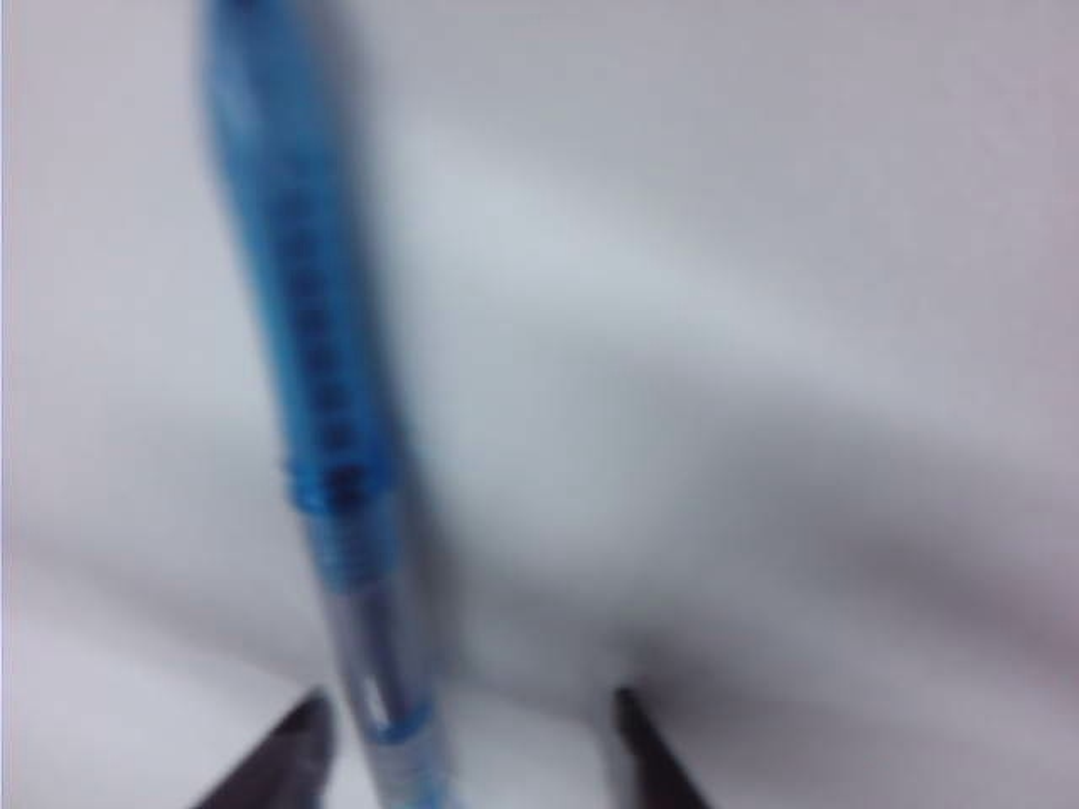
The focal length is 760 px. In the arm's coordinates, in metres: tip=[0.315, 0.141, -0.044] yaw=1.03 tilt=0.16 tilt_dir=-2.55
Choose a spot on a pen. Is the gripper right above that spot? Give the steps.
Pen: pixel (312, 388)
Going straight down, the gripper lands at: (493, 647)
Error right in the picture ≈ -0.016 m
Error up in the picture ≈ 0.042 m
Picture right, in the arm's axes = (cos(yaw), sin(yaw)) = (cos(1.03), sin(1.03)) = (0.515, 0.857)
Picture up, in the arm's axes = (-sin(yaw), cos(yaw)) = (-0.857, 0.515)
Move = error right * picture right + error up * picture up = -0.016 * (0.515, 0.857) + 0.042 * (-0.857, 0.515) = (-0.044, 0.008) m
Goal = tip + move = (0.315, 0.141) + (-0.044, 0.008) = (0.271, 0.149) m
Length of the move = sqrt((-0.044)^2 + 0.008^2) = 0.045 m
Lined up (within 0.02 m)? 0.045 >= 0.02, so no
